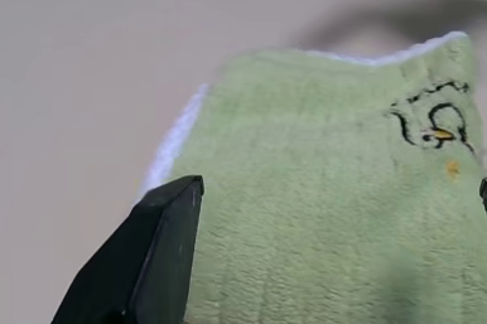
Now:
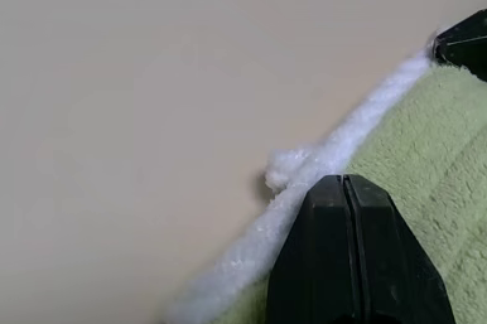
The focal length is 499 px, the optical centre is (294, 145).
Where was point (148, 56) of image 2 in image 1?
[43, 164]
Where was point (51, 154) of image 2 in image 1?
out of view
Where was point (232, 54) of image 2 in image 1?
[107, 143]
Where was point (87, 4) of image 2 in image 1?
out of view
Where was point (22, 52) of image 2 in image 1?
out of view
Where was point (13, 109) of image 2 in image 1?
out of view
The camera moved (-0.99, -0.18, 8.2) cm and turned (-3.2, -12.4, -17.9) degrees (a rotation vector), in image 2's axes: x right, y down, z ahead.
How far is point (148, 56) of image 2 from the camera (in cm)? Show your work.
In image 1: (43, 164)
Lens distortion: small
Corrected for the turn = (43, 164) rotated by (3.2, 12.4, 17.9) degrees = (175, 80)
Parallax in x = 175 − 148 = 27 px
Pixels from centre = 175 − 294 = -119 px
Depth = (focal length × move right − pixels from centre × move ahead) / parallax = (499 × (-0.99) − (-119) × 8.2) / 27 = (-494.01 − (-975.8)) / 27 = 481.79 / 27 = 17.8 cm
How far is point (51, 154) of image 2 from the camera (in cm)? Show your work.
In image 1: out of view, so can't triangulate
Depth ≈ 14.7 cm
